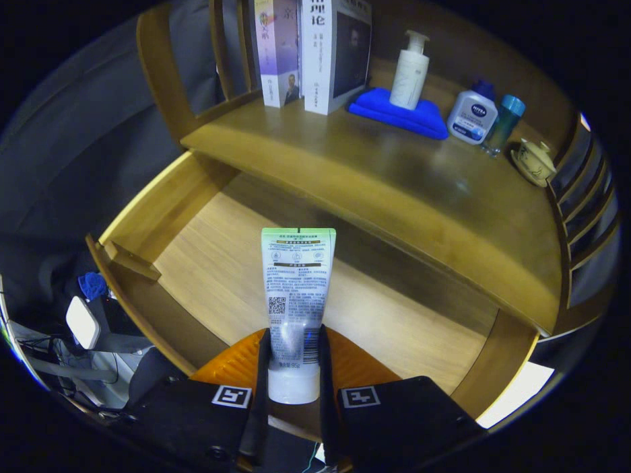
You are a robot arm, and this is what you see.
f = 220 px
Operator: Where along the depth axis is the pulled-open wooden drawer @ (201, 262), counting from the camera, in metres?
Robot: Close to 0.255m.
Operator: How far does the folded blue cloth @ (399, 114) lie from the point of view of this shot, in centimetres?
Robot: I'd say 22.4cm.
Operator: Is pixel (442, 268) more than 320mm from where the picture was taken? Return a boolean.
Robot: False
